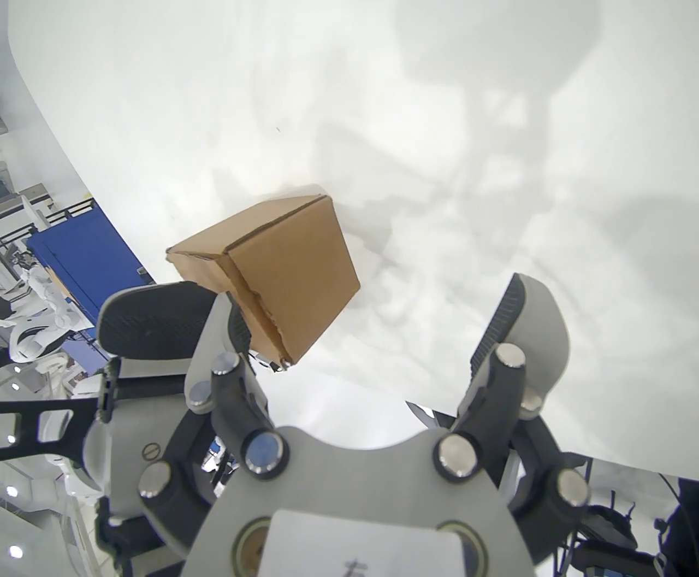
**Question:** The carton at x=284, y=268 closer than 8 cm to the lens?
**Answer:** No

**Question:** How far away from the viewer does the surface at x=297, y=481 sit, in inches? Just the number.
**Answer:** 2.0

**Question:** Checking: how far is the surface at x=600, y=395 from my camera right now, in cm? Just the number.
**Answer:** 15.4

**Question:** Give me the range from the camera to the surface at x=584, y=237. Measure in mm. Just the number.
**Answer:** 114

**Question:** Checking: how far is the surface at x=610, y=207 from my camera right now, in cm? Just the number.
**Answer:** 10.3

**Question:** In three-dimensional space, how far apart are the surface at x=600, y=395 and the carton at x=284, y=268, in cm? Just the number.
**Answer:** 20.1

